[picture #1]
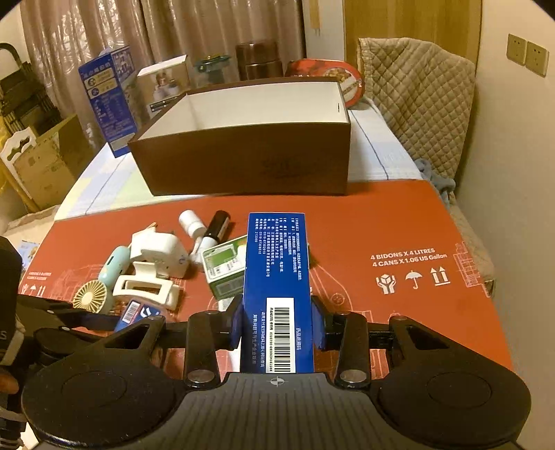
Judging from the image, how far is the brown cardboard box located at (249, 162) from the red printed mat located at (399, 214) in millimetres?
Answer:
229
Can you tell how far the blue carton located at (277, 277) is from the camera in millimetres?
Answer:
135
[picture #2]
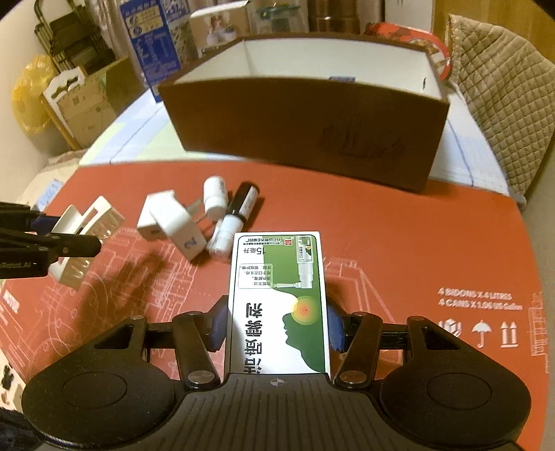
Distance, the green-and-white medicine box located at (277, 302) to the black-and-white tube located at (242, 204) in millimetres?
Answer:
155
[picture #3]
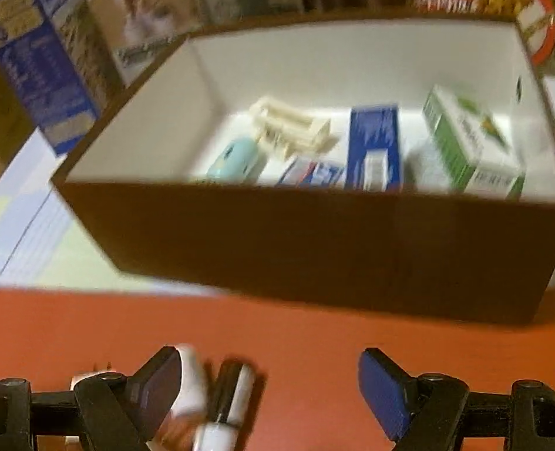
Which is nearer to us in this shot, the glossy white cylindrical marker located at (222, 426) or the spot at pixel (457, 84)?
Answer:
glossy white cylindrical marker located at (222, 426)
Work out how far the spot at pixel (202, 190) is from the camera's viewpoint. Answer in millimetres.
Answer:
247
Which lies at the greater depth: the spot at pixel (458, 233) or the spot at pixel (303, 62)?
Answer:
spot at pixel (303, 62)
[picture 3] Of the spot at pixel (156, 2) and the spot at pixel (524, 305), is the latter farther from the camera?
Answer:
No
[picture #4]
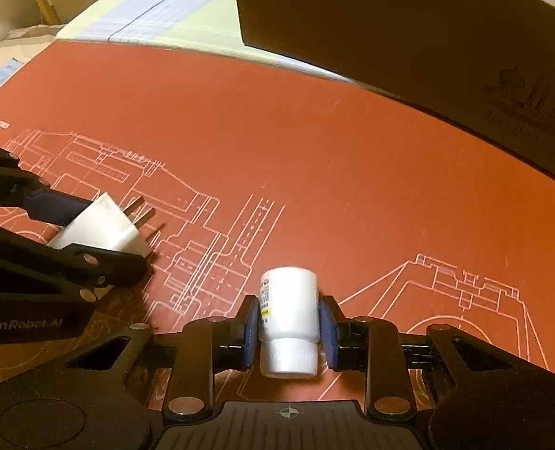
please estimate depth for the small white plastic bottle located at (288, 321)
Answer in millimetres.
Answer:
127
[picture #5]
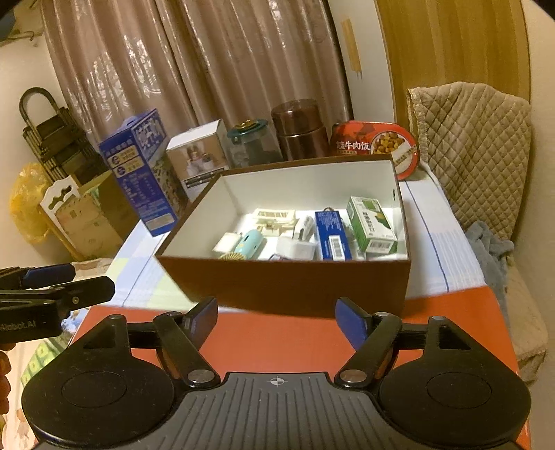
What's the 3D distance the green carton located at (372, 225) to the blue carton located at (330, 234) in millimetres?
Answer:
81
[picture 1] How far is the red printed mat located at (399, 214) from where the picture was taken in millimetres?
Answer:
346
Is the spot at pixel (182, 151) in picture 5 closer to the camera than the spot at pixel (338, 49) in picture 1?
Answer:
Yes
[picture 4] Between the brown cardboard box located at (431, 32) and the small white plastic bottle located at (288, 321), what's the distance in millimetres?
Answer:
197
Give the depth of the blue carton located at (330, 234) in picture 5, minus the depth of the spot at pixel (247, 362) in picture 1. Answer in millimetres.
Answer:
256
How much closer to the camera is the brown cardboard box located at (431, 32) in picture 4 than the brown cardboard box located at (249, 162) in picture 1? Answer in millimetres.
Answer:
169
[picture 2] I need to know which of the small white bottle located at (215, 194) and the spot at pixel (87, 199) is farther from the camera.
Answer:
spot at pixel (87, 199)
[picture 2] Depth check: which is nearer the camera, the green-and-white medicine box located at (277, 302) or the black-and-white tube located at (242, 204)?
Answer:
green-and-white medicine box
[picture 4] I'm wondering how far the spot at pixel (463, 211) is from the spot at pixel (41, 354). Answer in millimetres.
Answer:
270
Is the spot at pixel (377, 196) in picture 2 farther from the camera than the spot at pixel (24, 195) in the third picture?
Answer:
No
